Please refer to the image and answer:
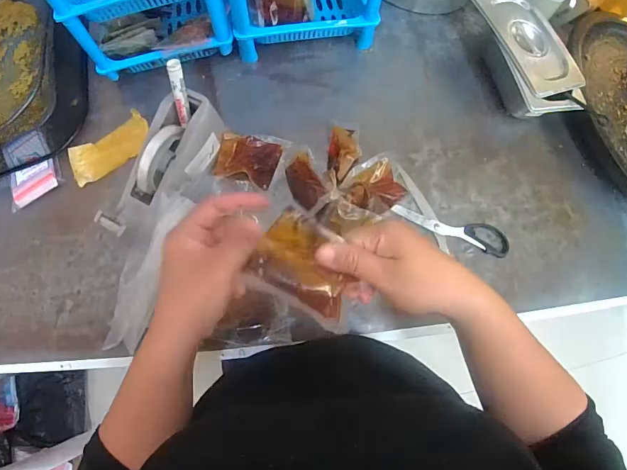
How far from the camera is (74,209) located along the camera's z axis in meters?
0.556

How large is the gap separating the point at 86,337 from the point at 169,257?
29.8cm

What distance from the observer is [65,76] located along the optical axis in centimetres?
58.0

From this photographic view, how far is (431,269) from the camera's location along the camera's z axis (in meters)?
0.317

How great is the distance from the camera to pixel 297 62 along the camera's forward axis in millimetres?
611

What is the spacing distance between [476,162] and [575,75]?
21.0cm

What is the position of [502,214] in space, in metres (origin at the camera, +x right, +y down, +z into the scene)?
(0.267, -0.035, 0.578)

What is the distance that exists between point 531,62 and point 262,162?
1.332 feet

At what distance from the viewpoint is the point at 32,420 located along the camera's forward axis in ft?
3.855

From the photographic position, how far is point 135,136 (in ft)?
1.887

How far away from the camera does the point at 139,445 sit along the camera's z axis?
0.980 feet

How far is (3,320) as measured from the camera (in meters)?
0.518

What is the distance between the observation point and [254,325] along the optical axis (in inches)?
19.42

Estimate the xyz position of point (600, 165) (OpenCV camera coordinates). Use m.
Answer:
(0.475, -0.131, 0.606)

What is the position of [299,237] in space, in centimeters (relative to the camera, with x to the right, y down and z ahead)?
(-1.1, 0.2, 32.8)
